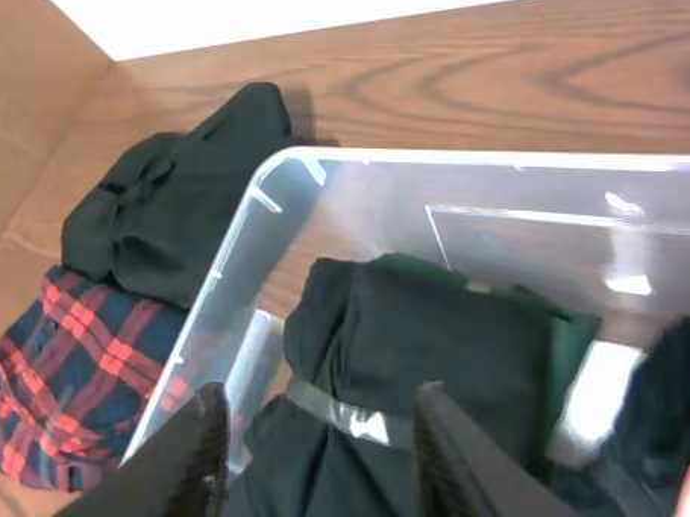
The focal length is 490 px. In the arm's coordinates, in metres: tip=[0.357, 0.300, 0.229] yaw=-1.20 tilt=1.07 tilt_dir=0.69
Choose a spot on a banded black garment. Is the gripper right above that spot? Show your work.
Banded black garment: at (402, 352)
Where the gripper would land: (535, 506)
Gap right in the image ~ -0.033 m
Gap up in the image ~ 0.062 m
Image right, in the arm's axes = (cos(yaw), sin(yaw)) = (cos(-1.20), sin(-1.20)) = (0.362, -0.932)
Image up, in the arm's axes = (-sin(yaw), cos(yaw)) = (0.932, 0.362)
Move = gap right * image right + gap up * image up = -0.033 * (0.362, -0.932) + 0.062 * (0.932, 0.362) = (0.046, 0.053) m
Target = tip + move = (0.357, 0.300) + (0.046, 0.053) = (0.403, 0.353) m
Distance to move = sqrt(0.046**2 + 0.053**2) = 0.070 m
Lined up (within 0.02 m)? 0.070 >= 0.02, so no
